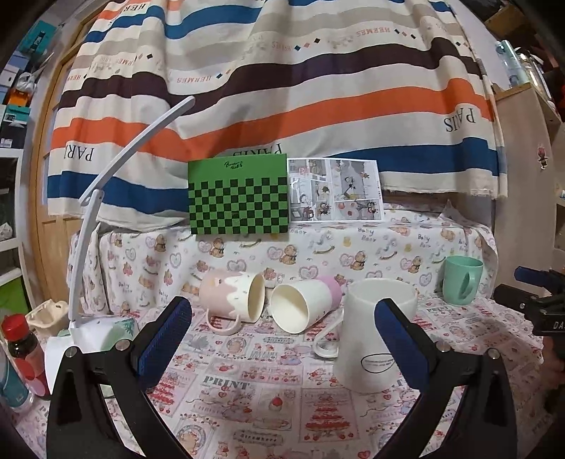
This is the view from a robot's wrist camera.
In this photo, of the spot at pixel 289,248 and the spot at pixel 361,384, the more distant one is the spot at pixel 289,248.
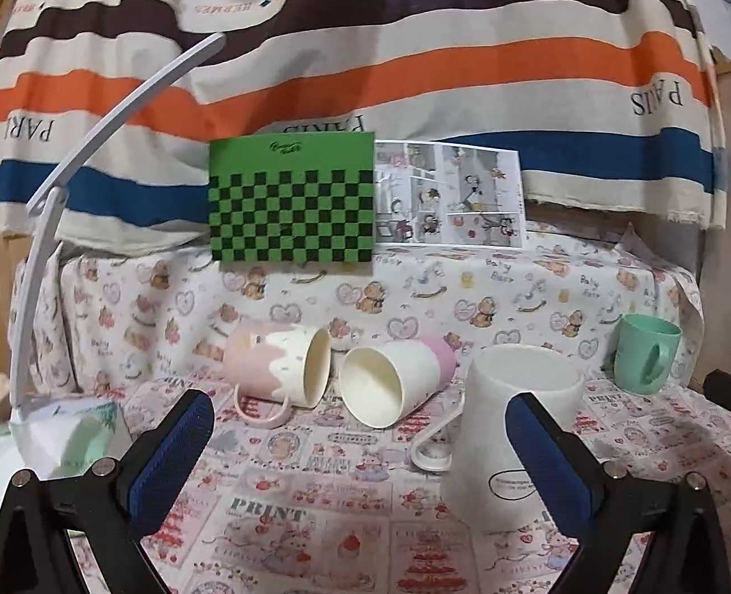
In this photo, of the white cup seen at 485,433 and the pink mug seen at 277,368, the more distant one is the pink mug.
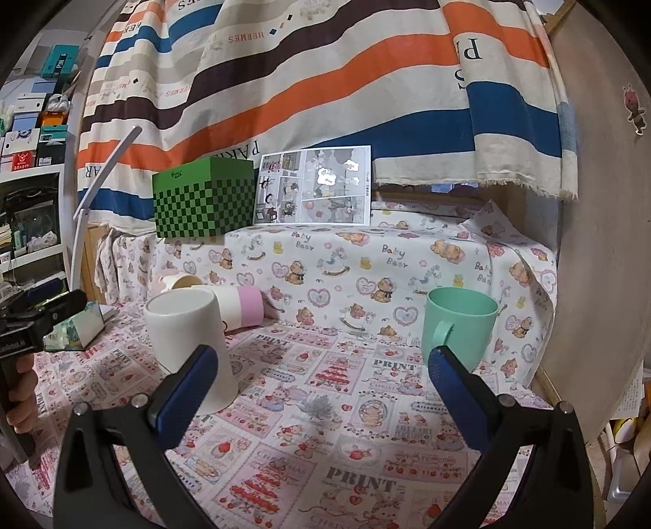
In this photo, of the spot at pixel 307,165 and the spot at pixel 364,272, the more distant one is the spot at pixel 307,165.
